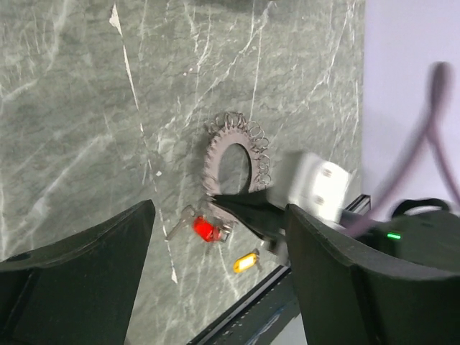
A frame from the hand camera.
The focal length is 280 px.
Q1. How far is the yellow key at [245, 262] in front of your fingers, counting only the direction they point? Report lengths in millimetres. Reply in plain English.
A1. In the pointing direction, the distance still to close between the jaws and the yellow key at [245, 262] is 100 mm.

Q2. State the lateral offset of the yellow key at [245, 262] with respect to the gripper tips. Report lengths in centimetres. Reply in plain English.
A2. To be in line with the yellow key at [245, 262], the fingertips should slide 3.1 cm to the right.

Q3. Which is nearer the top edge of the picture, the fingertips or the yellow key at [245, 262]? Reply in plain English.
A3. The fingertips are nearer the top of the picture than the yellow key at [245, 262].

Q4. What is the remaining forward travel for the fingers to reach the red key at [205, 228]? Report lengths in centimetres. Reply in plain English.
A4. Looking down the gripper's axis, the fingertips are behind the red key at [205, 228] by 10.2 cm.

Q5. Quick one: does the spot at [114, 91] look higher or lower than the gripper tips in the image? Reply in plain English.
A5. The spot at [114, 91] is higher in the image.

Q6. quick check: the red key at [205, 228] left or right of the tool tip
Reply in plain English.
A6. Relative to the gripper, the red key at [205, 228] is on the left.

